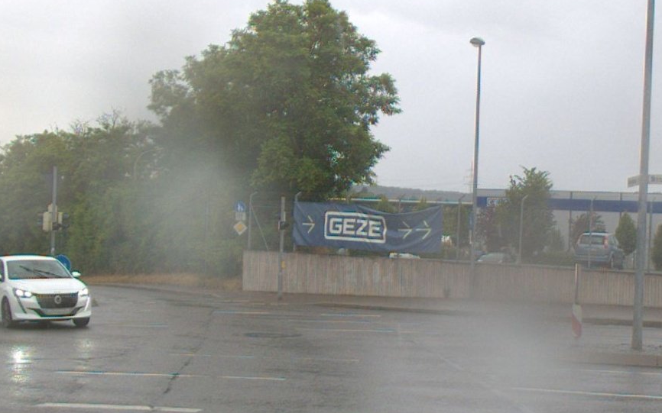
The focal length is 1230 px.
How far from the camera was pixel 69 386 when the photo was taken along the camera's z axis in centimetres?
1428

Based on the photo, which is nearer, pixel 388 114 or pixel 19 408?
pixel 19 408

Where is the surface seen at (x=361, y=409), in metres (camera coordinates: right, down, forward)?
(0.31, 1.91, 12.10)

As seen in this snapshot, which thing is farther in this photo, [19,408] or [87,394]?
[87,394]

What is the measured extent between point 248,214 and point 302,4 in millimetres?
8904

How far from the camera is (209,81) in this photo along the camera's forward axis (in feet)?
173

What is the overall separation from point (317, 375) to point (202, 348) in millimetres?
4958

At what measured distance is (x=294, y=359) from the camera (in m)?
18.2

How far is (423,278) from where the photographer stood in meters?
41.0

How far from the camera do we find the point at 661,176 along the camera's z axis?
64.6ft

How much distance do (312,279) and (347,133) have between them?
6.26 m

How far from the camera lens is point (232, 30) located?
53401 mm

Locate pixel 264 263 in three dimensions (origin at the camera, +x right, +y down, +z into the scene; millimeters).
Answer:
(-2475, 2035, 46290)

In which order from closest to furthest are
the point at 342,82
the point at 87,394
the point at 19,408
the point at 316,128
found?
the point at 19,408 < the point at 87,394 < the point at 316,128 < the point at 342,82

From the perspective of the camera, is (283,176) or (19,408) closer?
(19,408)

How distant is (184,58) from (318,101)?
1186 centimetres

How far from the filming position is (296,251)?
45188 mm

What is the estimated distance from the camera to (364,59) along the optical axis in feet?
179

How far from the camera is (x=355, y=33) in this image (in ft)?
162

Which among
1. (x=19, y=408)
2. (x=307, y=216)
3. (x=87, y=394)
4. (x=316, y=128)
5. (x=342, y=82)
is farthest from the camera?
(x=342, y=82)

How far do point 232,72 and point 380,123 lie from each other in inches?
260

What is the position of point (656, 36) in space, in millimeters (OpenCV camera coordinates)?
(5240, -2615, 19798)

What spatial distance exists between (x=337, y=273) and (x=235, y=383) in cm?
2906
